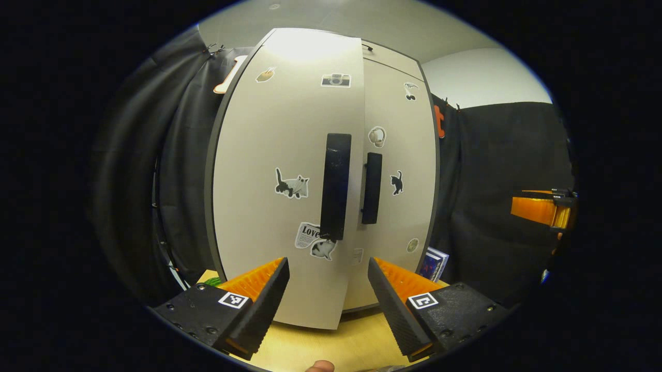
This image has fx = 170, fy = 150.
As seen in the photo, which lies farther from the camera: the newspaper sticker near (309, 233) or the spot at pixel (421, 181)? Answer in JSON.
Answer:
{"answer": "spot at pixel (421, 181)"}
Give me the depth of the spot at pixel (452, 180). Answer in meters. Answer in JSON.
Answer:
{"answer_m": 0.702}
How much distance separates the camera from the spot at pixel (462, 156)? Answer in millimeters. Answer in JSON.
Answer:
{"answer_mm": 689}
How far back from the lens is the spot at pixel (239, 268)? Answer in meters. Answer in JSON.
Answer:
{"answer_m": 0.249}
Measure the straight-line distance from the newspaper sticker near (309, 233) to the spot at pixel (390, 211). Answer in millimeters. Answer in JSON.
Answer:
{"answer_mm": 174}
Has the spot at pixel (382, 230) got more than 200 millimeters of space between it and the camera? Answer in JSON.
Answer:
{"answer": true}
